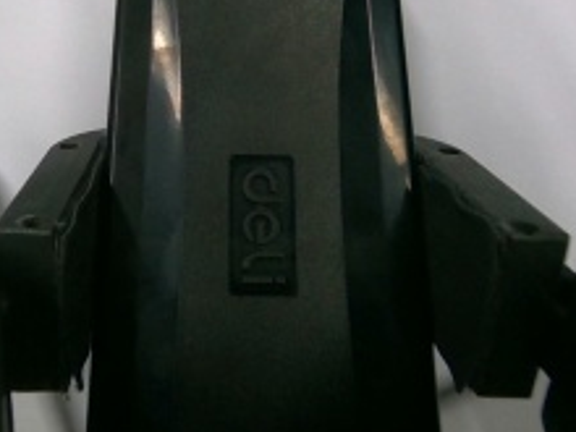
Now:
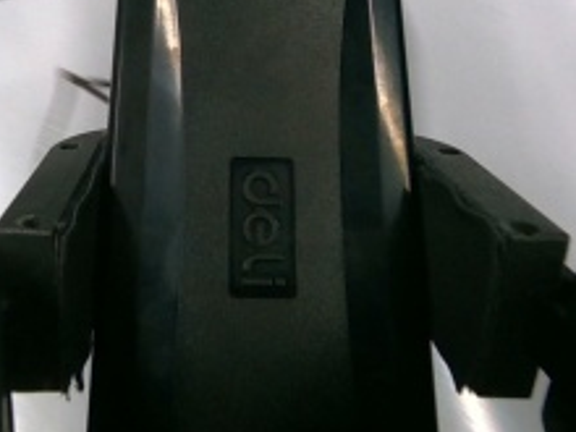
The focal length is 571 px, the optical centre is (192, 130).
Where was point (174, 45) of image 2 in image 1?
moved
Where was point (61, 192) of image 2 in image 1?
on the gripper
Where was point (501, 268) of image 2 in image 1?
on the gripper
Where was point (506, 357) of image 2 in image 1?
on the gripper
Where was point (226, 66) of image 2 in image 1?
moved
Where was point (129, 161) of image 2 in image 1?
on the gripper
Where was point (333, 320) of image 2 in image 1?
on the gripper
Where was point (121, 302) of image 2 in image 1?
on the gripper
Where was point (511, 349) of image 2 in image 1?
on the gripper
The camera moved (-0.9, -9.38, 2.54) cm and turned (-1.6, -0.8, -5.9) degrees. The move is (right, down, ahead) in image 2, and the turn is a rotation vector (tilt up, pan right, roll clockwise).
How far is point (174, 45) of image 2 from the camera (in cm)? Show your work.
In image 1: it moved, so can't triangulate
Depth by eye ~ 8.3 cm
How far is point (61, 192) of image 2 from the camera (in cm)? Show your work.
In image 1: it moves with the camera, so can't triangulate
Depth by eye ~ 7.2 cm
